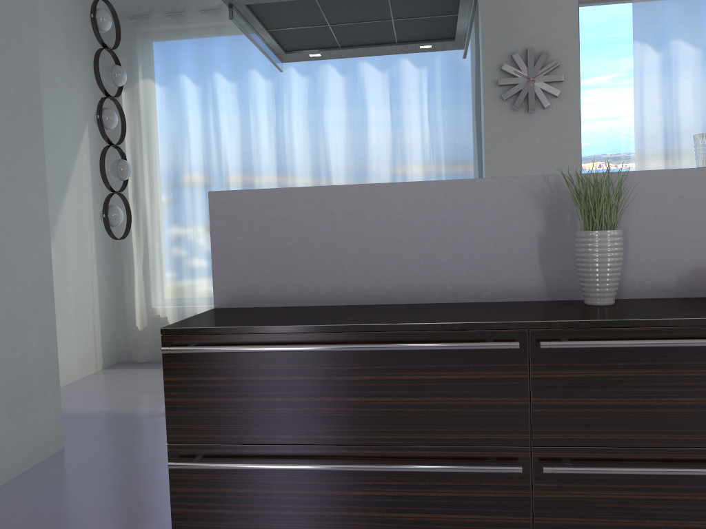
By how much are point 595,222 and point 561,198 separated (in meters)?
0.20

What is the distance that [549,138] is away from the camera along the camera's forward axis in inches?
193

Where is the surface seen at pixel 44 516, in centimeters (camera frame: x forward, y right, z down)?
(252, -127, 104)

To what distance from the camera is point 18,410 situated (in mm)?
3003

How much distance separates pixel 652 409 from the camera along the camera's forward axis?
1.71 meters

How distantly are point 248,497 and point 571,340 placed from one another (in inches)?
42.2

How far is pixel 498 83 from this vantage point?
4905 millimetres

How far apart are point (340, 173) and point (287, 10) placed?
8.87 feet

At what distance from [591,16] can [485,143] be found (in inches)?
55.6

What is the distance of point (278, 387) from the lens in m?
1.84

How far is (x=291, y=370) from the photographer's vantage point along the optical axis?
183 cm

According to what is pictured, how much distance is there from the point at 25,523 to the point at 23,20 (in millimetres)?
2420

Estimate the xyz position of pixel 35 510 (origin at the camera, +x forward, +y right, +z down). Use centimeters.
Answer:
(258, -134, 104)

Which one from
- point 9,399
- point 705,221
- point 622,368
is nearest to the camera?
point 622,368

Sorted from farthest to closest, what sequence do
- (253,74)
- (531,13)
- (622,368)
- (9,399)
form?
(253,74) > (531,13) > (9,399) > (622,368)

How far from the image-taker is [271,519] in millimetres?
1866

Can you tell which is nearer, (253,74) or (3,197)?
(3,197)

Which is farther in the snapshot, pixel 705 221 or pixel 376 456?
pixel 705 221

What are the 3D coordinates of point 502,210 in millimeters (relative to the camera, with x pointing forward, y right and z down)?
(2185, 536, -193)

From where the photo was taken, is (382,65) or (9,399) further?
(382,65)

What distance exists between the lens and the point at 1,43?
2958 millimetres

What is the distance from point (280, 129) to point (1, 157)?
8.65 feet

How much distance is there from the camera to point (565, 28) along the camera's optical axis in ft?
15.9
